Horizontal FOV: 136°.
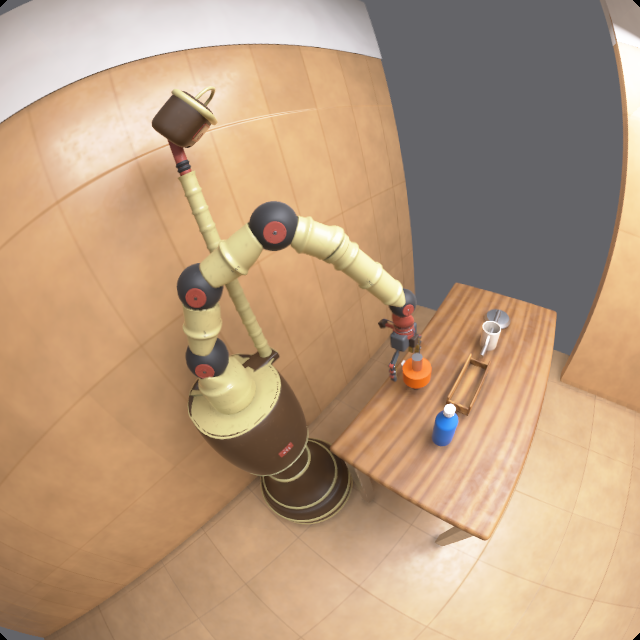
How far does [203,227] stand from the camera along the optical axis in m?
0.644

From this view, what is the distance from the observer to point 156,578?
949 mm

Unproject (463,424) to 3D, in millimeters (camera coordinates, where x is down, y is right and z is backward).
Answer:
(343, 471, -755)

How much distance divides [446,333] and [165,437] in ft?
4.396

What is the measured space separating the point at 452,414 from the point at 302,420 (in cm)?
52.0

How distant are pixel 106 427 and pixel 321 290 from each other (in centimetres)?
126.5

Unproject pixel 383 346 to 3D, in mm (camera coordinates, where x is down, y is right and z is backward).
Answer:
(222, 533, -2214)

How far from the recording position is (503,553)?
2.581ft

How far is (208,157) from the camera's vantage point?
819 millimetres

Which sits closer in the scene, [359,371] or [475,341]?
[475,341]

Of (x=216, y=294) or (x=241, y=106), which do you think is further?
(x=241, y=106)

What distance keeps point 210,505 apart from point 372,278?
5.351ft

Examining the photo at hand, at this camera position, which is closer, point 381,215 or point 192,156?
point 192,156

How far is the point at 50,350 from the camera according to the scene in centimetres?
58.1

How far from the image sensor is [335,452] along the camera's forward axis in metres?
0.812

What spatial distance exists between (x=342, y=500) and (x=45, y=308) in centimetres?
158.0

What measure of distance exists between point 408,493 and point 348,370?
132.0cm

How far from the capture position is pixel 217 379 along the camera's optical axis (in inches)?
27.30

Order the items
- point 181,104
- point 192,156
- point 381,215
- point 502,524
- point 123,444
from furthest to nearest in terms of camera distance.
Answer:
1. point 381,215
2. point 502,524
3. point 123,444
4. point 192,156
5. point 181,104

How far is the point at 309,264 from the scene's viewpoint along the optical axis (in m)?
1.365

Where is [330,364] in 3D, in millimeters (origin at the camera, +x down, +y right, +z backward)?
(293, 69, -1760)

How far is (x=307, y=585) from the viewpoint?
93.8 centimetres

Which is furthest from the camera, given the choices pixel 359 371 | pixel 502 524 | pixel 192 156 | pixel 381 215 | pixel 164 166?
pixel 359 371
